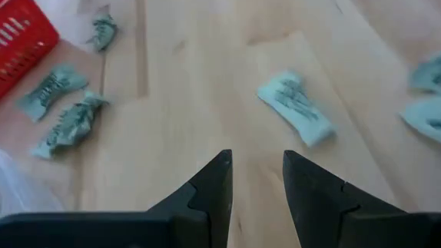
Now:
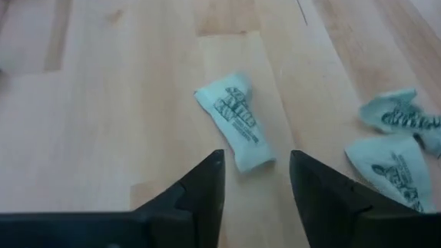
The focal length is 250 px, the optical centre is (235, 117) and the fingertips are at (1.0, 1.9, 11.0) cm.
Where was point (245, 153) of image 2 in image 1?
[308, 130]
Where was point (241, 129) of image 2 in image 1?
[301, 111]
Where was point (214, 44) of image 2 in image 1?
[264, 50]
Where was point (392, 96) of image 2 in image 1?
[439, 59]
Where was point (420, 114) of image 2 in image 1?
out of view
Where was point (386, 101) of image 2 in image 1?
[434, 65]
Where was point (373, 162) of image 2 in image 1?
[432, 121]
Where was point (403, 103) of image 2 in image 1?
out of view
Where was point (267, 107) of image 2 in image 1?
[320, 89]
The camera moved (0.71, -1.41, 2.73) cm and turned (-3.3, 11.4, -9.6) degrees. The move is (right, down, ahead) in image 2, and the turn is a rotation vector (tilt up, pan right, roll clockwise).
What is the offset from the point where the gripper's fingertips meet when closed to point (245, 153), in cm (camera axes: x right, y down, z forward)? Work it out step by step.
Same point in image 1: (308, 130)
Lens distortion: small
With the camera's turn undone = (308, 130) rotated by (3.3, -11.4, 9.6) degrees = (255, 123)
Disparity in y = 123 − 153 = -30 px
Pixels from centre = 123 − 117 = 6 px
Depth = (focal length × move down − pixels from centre × move ahead) ÷ disparity = (250 × (-1.41) − 6 × 2.73) ÷ (-30) = (-352.5 − 16.38) ÷ (-30) = -368.88 ÷ (-30) = 12.3 cm
Right of the camera = (x − centre x) × depth ÷ focal length = (245 − 235) × 12.3 ÷ 250 = 0.5 cm
Down from the camera = (y − centre y) × depth ÷ focal length = (153 − 117) × 12.3 ÷ 250 = 1.8 cm
From the fingertips = (right, down, depth) − fingertips = (0.5, 1.8, 12.3) − (1.0, 1.9, 11.0) = (-0.5, -0.1, 1.3) cm
Would the fingertips close on that exact spot? maybe
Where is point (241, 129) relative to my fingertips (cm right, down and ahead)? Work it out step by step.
Same point in image 1: (301, 111)
Lens distortion: small
With the camera's turn undone = (301, 111) rotated by (3.3, -11.4, 9.6) degrees = (251, 104)
Disparity in y = 104 − 129 = -25 px
Pixels from centre = 104 − 117 = -13 px
Depth = (focal length × move down − pixels from centre × move ahead) ÷ disparity = (250 × (-1.41) − (-13) × 2.73) ÷ (-25) = (-352.5 − (-35.49)) ÷ (-25) = -317.01 ÷ (-25) = 12.7 cm
Right of the camera = (x − centre x) × depth ÷ focal length = (241 − 235) × 12.7 ÷ 250 = 0.3 cm
Down from the camera = (y − centre y) × depth ÷ focal length = (129 − 117) × 12.7 ÷ 250 = 0.6 cm
From the fingertips = (right, down, depth) − fingertips = (0.3, 0.6, 12.7) − (1.0, 1.9, 11.0) = (-0.7, -1.3, 1.7) cm
Would the fingertips close on that exact spot? no
